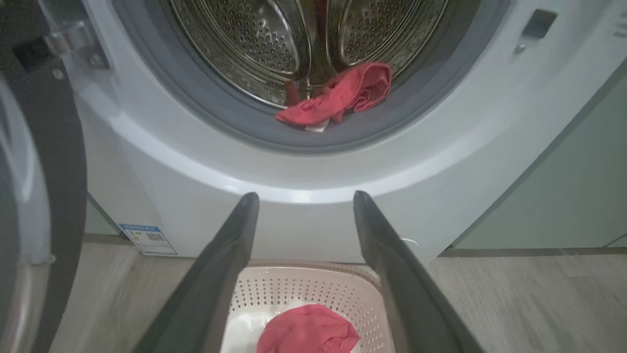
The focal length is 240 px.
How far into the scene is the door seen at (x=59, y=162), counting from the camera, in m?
About 0.193 m from the camera.
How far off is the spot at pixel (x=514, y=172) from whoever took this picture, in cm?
Approximately 32.8 cm.
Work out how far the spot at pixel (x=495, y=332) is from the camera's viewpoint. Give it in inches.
The spot at pixel (x=495, y=332) sits about 19.5 in away.
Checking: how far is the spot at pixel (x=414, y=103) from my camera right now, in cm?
Around 27.4 cm.
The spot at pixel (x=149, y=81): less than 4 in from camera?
nope
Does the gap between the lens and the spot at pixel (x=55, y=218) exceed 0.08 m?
yep
